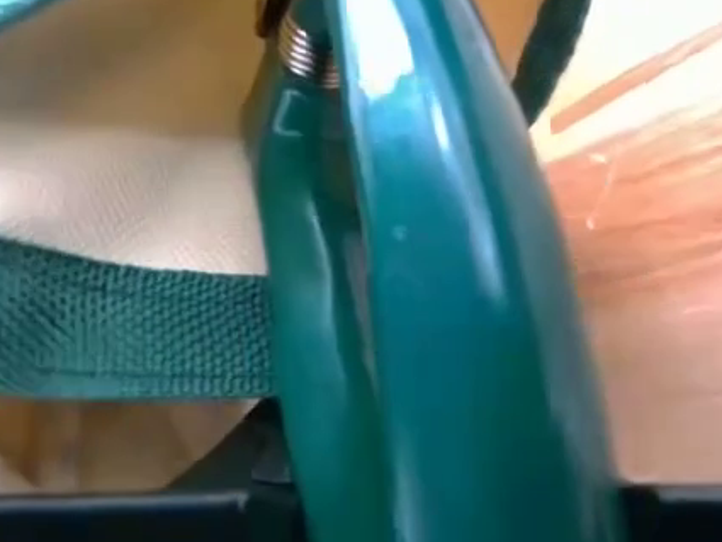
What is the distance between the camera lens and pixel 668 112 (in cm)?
11.9

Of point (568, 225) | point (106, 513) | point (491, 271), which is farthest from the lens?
point (568, 225)

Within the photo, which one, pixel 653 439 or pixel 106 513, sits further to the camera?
pixel 653 439

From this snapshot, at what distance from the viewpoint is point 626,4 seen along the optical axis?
0.129 metres

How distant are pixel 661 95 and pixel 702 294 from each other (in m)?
0.043

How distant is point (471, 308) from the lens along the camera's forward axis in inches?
2.20

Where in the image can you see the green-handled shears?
[425, 260]

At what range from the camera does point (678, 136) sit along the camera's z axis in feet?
0.383

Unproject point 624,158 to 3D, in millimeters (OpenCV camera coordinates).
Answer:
(57, -25, 125)

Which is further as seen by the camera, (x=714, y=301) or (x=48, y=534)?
(x=714, y=301)

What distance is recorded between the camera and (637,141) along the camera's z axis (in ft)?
0.404

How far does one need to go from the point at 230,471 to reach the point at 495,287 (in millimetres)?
35

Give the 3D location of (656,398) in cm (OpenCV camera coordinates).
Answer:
(5.8, 2.5, 11.3)

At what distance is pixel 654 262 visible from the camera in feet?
0.383

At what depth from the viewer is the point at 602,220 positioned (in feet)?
0.415

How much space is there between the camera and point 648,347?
0.378 ft

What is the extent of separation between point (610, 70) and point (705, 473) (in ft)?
0.285
